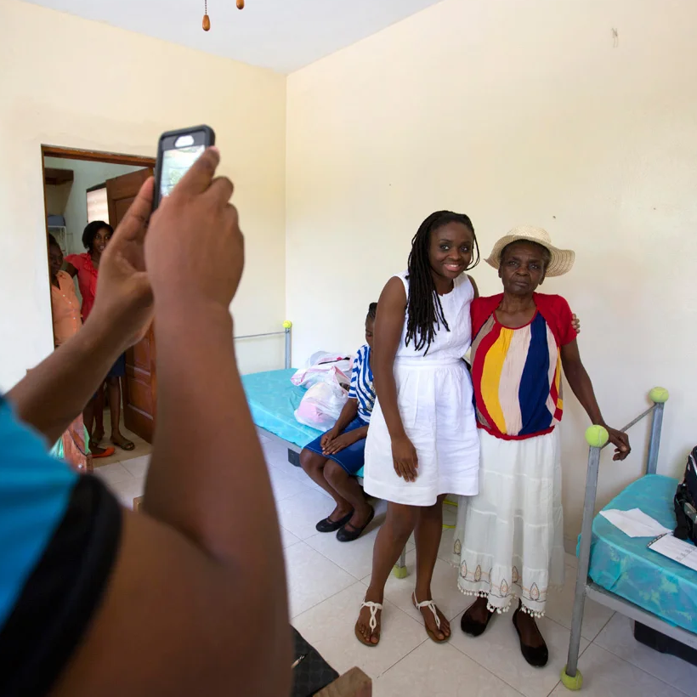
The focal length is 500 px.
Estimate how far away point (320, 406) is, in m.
2.854
